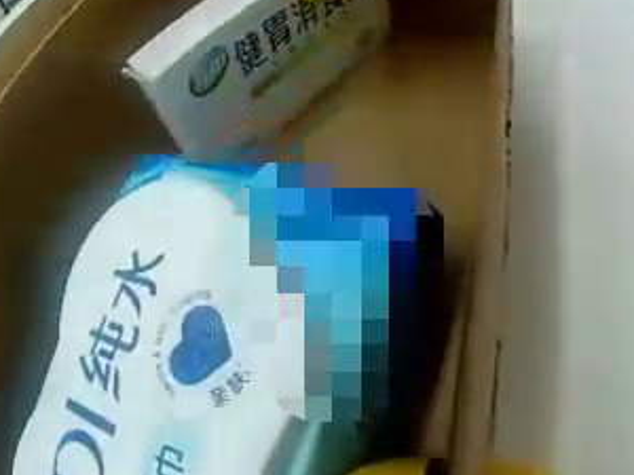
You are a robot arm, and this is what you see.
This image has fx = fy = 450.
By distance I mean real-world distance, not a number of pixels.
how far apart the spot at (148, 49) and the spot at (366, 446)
0.145 m
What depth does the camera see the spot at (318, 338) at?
0.081 m
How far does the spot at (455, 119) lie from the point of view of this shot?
0.170 m
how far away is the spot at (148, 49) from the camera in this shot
0.144 m
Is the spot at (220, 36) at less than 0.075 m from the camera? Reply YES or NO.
NO
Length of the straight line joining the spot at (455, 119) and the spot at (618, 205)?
0.073 m
